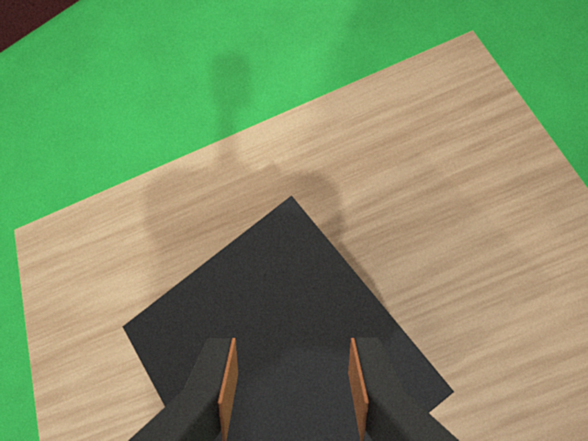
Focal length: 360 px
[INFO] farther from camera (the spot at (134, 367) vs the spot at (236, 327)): the spot at (134, 367)
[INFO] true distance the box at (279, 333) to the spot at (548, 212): 211 millimetres
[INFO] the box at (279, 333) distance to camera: 170 millimetres
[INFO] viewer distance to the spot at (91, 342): 278 millimetres
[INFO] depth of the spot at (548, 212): 251 millimetres
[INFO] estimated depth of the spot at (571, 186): 253 millimetres
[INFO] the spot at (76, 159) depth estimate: 330 millimetres
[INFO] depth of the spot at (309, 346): 166 millimetres
